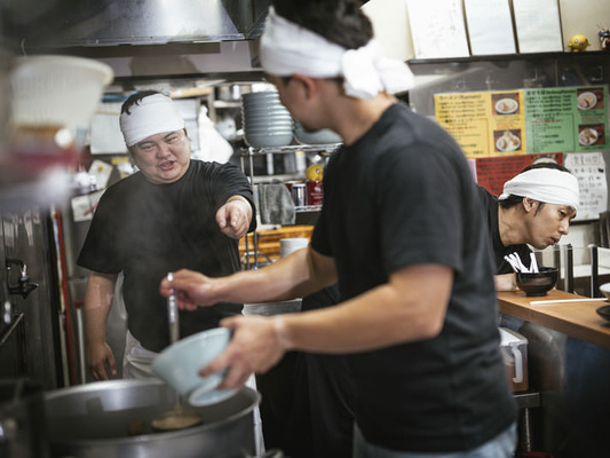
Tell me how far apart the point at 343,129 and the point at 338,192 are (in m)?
0.16

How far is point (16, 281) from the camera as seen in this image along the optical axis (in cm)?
273

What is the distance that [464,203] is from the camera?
1.39 meters

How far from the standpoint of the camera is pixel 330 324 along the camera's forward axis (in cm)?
124

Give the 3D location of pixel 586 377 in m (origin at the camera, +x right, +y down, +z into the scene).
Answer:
(1.08, 0.57, 2.55)

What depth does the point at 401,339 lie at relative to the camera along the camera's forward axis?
1.25 m

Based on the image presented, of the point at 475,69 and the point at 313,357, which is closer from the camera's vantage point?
the point at 313,357

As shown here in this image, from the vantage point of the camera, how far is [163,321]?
278 cm

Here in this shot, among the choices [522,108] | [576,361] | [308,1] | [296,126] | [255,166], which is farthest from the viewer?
[255,166]

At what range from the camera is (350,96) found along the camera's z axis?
1.45m

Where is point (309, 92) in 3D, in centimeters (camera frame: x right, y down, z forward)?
(1, -30, 145)

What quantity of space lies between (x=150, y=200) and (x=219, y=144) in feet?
8.27

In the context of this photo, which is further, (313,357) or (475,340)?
(313,357)

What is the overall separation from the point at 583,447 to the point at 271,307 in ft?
6.04

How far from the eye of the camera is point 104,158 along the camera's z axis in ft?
17.2

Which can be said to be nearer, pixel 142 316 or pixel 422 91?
pixel 142 316

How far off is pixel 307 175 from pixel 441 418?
11.3 ft

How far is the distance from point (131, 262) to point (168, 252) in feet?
0.54

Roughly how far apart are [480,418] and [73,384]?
3.38m

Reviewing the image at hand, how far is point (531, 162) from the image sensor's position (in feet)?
16.9

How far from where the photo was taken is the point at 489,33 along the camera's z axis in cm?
496

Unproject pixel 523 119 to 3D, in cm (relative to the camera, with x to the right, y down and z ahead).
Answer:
(168, -84, 513)

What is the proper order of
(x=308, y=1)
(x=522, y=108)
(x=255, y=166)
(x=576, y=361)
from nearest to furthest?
(x=308, y=1)
(x=576, y=361)
(x=522, y=108)
(x=255, y=166)
